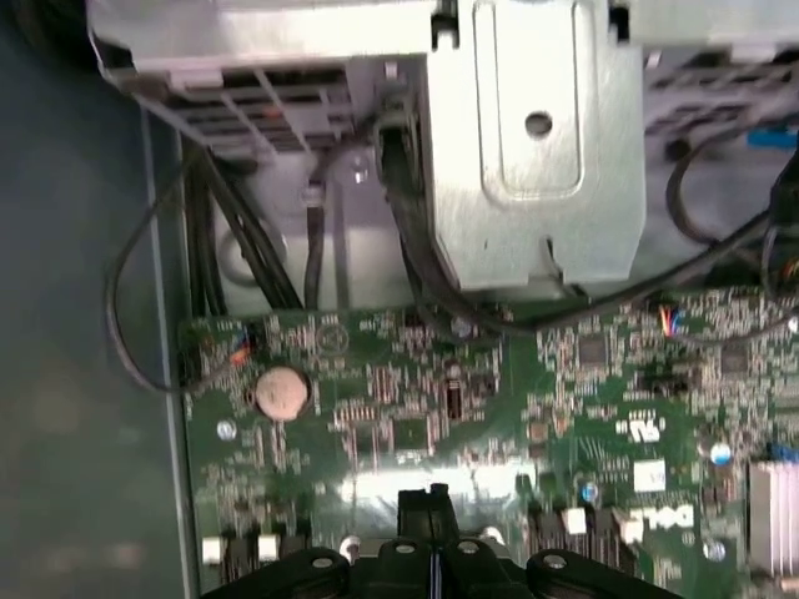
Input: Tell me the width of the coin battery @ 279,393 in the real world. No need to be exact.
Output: 2 centimeters
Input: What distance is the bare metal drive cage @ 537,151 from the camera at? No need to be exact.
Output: 11 centimeters
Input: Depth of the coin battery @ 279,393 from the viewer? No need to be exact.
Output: 19 centimeters
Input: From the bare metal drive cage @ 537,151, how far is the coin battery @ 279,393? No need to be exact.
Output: 13 centimeters
